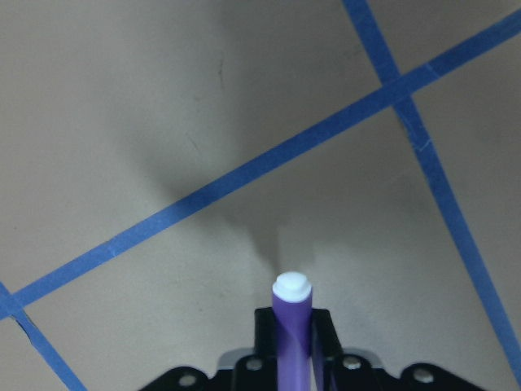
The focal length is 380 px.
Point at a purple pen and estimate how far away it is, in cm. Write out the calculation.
Pixel: (291, 287)
Edge pixels: (277, 331), (310, 331)
Size in the image = 310 - 277 = 33 px
True size: about 1.2 cm
Distance from the camera = focal length * true size / size in the image = 380 * 1.2 / 33 = 13.8 cm
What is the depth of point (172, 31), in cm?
17.9
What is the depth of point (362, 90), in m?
0.18
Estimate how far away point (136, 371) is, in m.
0.23
